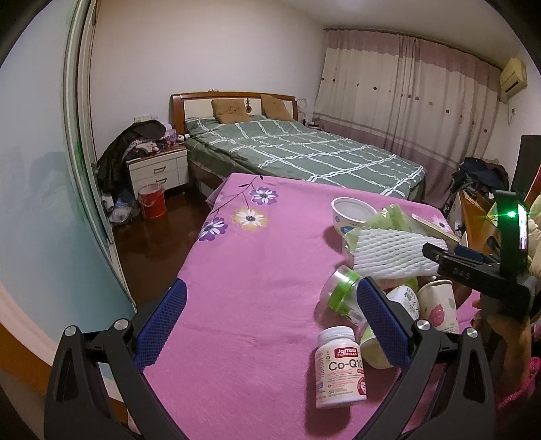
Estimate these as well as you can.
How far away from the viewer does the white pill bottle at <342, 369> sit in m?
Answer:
0.141 meters.
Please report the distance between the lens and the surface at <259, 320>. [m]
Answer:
0.228 meters.
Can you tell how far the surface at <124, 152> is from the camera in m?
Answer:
1.407 meters.
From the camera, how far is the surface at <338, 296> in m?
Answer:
0.223 meters.
